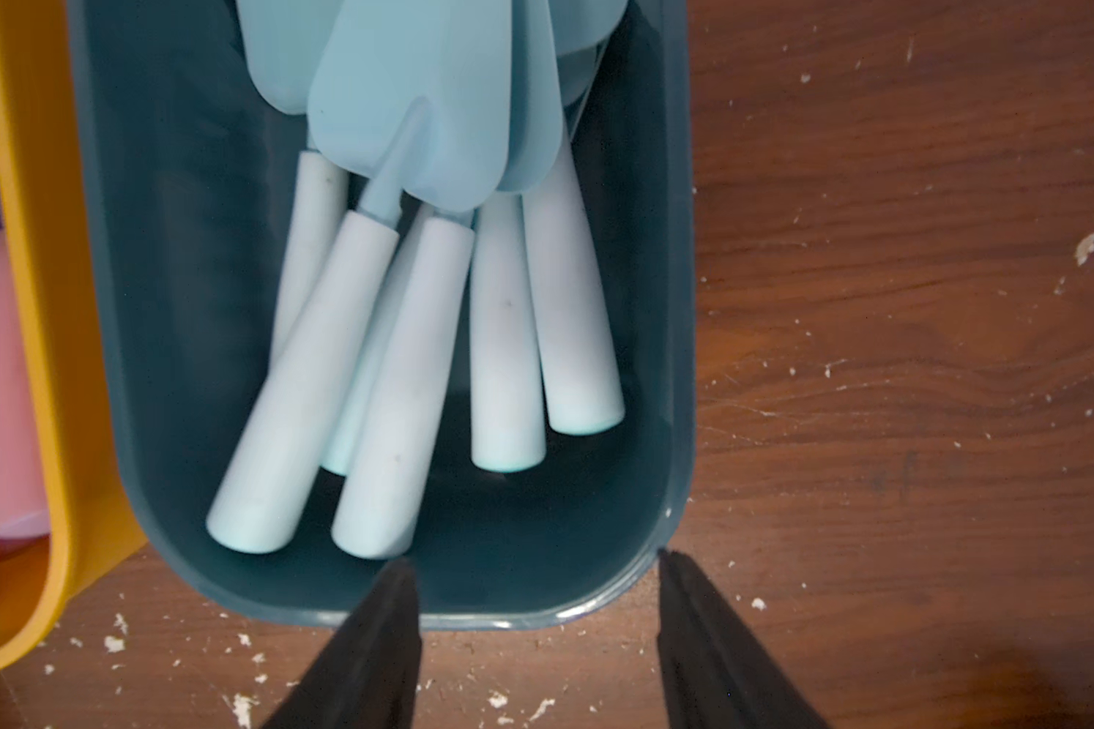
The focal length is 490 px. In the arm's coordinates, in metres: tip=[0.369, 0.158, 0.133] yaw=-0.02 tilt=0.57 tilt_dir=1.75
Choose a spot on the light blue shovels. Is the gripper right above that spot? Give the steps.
Light blue shovels: pixel (442, 55)
Going straight down, the gripper lands at: (551, 466)
Offset right in the image: about -0.030 m
Offset up in the image: about 0.124 m
Image right, in the arm's axes = (cos(yaw), sin(yaw)) = (cos(-0.02), sin(-0.02)) = (1.000, -0.020)
Image up, in the arm's axes = (-sin(yaw), cos(yaw)) = (0.020, 1.000)
Move = offset right * image right + offset up * image up = -0.030 * (1.000, -0.020) + 0.124 * (0.020, 1.000) = (-0.028, 0.125) m
Goal = tip + move = (0.369, 0.158) + (-0.028, 0.125) = (0.341, 0.283) m
Length of the move = sqrt((-0.028)^2 + 0.125^2) = 0.128 m
Lined up (within 0.02 m)? 0.128 >= 0.02, so no
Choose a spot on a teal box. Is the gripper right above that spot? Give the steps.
Teal box: pixel (114, 246)
Going straight down, the gripper lands at: (551, 466)
Offset right in the image: about -0.120 m
Offset up in the image: about 0.069 m
Image right, in the arm's axes = (cos(yaw), sin(yaw)) = (cos(-0.02), sin(-0.02)) = (1.000, -0.020)
Image up, in the arm's axes = (-sin(yaw), cos(yaw)) = (0.020, 1.000)
Move = offset right * image right + offset up * image up = -0.120 * (1.000, -0.020) + 0.069 * (0.020, 1.000) = (-0.119, 0.071) m
Goal = tip + move = (0.369, 0.158) + (-0.119, 0.071) = (0.250, 0.229) m
Length of the move = sqrt((-0.119)^2 + 0.071^2) = 0.139 m
Lined up (within 0.02 m)? 0.139 >= 0.02, so no
